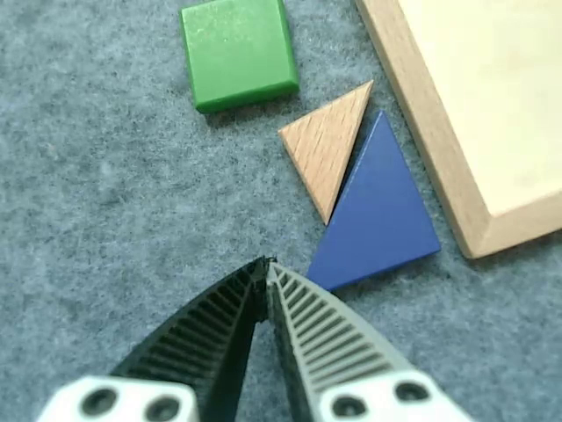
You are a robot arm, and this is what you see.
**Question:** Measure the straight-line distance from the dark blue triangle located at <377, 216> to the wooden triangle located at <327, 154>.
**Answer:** Roughly 2.5 cm.

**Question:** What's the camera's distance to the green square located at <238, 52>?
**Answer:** About 12.9 cm.

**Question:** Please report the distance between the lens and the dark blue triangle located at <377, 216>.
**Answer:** I'd estimate 12.0 cm.

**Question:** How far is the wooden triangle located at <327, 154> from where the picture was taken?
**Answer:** About 12.4 cm.

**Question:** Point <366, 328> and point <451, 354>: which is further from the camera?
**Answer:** Point <451, 354>.

